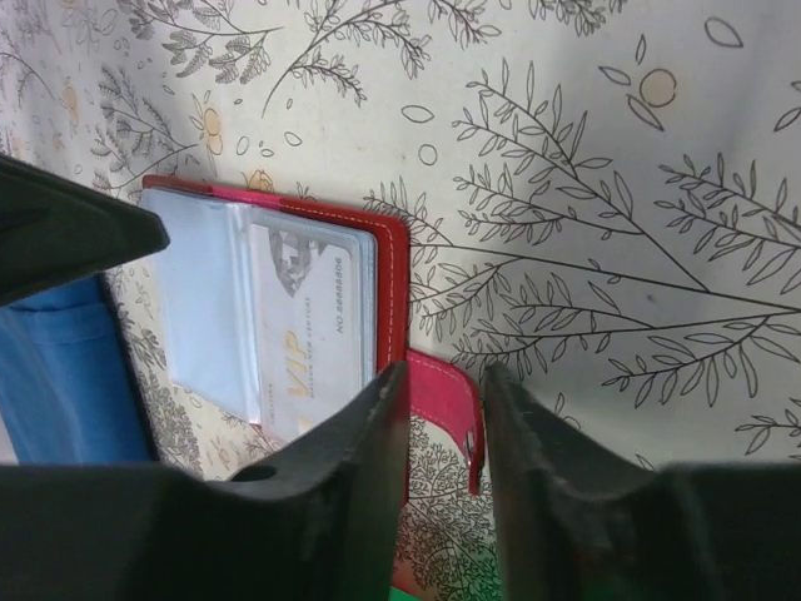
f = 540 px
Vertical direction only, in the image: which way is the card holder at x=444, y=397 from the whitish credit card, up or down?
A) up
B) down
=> B
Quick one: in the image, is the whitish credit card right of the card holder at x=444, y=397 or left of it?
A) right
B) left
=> B
